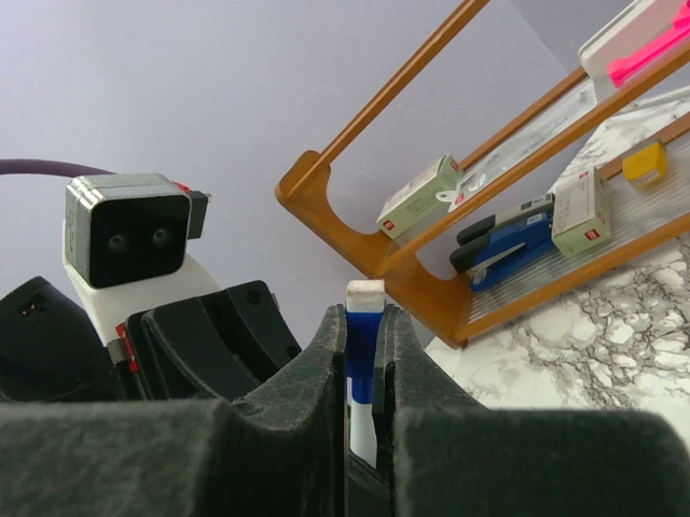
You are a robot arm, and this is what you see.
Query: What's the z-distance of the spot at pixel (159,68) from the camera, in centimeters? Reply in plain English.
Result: Roughly 62.4 cm from the viewpoint.
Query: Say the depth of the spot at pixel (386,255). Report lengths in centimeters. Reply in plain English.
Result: Estimated at 56.6 cm.
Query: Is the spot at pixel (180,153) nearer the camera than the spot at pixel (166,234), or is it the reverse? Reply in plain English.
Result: Going with the spot at pixel (166,234).
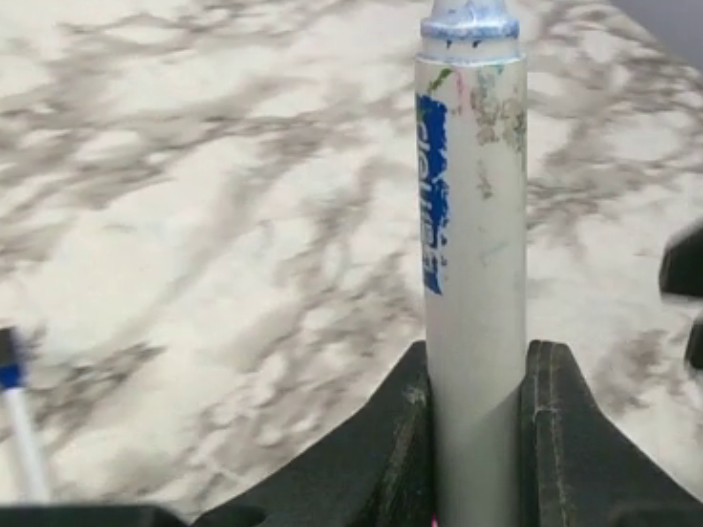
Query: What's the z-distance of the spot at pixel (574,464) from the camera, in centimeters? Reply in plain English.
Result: Roughly 8.6 cm from the viewpoint.
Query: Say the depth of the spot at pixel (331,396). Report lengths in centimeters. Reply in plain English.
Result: Estimated at 45.1 cm.
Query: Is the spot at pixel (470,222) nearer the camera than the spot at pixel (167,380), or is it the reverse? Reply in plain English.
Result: Going with the spot at pixel (470,222).
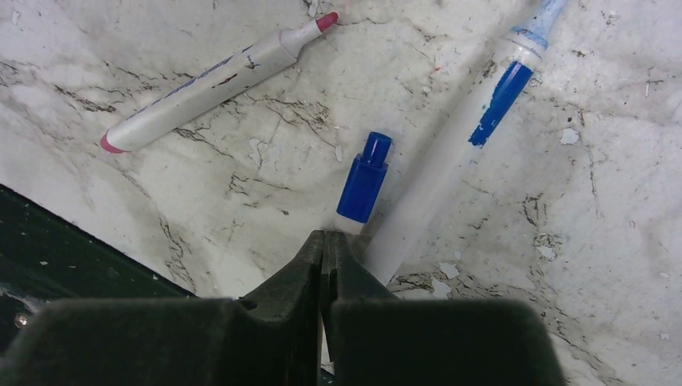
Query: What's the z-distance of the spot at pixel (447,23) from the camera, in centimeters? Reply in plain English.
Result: Roughly 11.6 cm from the viewpoint.
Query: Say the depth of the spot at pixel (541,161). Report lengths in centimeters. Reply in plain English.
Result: Estimated at 12.5 cm.
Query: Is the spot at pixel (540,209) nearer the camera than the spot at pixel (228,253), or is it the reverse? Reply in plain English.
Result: Going with the spot at pixel (540,209).
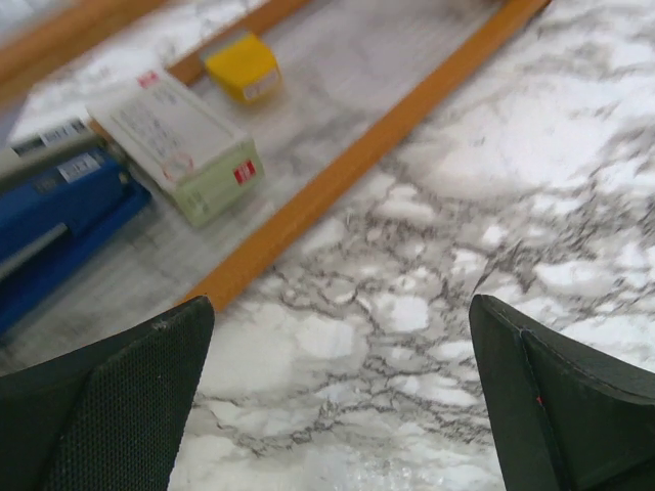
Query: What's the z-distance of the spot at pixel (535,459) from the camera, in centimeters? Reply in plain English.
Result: Roughly 9.3 cm from the viewpoint.
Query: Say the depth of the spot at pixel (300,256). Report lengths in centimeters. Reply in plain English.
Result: Estimated at 26.2 cm.
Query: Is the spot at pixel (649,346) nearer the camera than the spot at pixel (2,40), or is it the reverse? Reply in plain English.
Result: Going with the spot at pixel (2,40).
